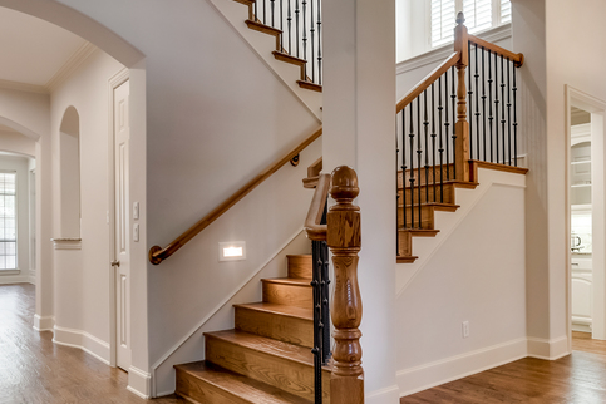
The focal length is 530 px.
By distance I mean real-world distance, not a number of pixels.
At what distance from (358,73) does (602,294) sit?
12.3ft

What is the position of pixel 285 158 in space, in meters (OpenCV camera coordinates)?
(-0.12, -0.32, 4.13)

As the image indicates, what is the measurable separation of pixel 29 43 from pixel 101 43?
1.74m

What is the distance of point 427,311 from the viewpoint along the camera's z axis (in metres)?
3.52

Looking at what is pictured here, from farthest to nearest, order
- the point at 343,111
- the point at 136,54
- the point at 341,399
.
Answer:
1. the point at 136,54
2. the point at 343,111
3. the point at 341,399

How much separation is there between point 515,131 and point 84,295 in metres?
4.36

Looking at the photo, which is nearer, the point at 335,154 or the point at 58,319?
the point at 335,154

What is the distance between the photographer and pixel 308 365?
9.12 ft

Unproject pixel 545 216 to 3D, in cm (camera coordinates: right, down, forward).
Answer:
(204, 13, 428)

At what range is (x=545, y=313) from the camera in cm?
422

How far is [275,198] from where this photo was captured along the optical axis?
13.6 feet

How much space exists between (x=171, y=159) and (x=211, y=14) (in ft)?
3.66

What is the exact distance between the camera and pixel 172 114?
368 centimetres

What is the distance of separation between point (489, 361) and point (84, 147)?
13.9 feet

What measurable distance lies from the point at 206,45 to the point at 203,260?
152cm

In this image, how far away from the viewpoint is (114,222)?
14.9 ft

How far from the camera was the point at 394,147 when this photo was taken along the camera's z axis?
3031 mm

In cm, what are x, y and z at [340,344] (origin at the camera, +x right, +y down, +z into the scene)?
(17, 61, 220)

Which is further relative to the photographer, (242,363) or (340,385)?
(242,363)

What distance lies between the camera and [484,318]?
396 cm

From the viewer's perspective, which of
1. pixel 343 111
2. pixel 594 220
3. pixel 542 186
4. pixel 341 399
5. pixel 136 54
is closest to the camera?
pixel 341 399

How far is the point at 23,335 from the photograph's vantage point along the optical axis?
597 cm

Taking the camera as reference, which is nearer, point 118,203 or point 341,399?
point 341,399
